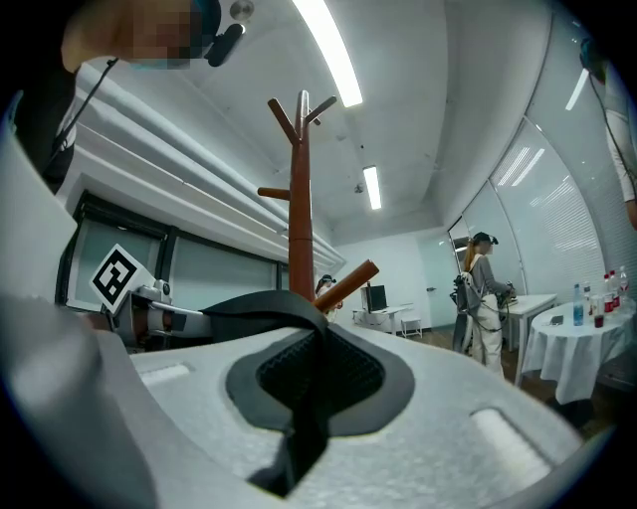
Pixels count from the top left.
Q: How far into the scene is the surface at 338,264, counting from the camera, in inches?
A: 176.4 in.
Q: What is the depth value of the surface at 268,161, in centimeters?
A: 235.7 cm.
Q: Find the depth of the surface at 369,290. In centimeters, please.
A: 304.7 cm.
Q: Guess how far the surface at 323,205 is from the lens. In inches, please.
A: 155.2 in.
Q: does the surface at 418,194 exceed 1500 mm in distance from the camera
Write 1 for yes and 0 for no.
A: 1
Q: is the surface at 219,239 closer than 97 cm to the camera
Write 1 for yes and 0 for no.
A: 0
